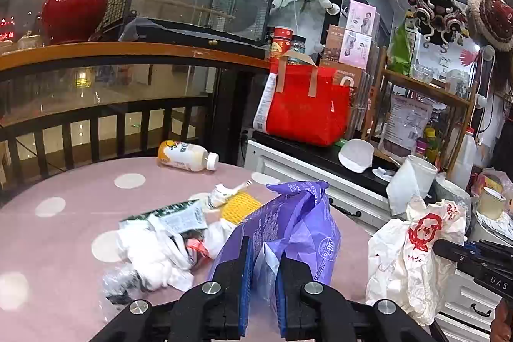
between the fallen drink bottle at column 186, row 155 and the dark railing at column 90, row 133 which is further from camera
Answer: The dark railing.
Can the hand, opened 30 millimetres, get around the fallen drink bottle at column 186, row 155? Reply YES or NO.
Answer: NO.
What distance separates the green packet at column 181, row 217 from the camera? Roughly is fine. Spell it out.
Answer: Three hundred thirteen millimetres.
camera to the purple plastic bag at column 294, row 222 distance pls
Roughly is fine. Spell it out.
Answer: One hundred twelve millimetres.
